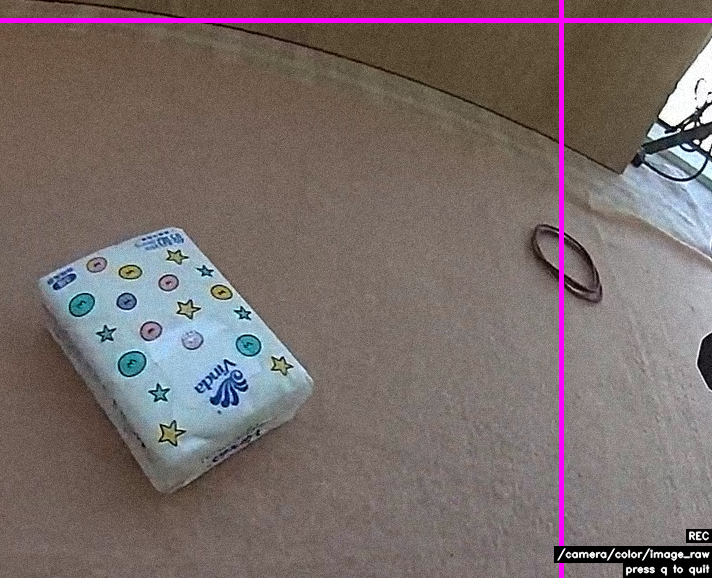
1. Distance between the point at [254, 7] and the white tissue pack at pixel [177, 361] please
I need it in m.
0.304 meters
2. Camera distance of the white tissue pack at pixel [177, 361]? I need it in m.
0.159 meters
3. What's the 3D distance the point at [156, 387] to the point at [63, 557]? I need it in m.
0.055 meters
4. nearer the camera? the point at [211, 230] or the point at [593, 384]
the point at [211, 230]
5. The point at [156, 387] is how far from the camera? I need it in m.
0.151 meters
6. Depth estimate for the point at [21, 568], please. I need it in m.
0.128 meters
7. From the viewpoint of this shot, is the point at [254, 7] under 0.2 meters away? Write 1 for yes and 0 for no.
0
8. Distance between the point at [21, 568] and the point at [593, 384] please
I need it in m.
0.256 meters
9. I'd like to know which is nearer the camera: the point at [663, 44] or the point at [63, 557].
the point at [63, 557]
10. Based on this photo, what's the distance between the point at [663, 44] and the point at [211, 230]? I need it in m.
0.392 meters
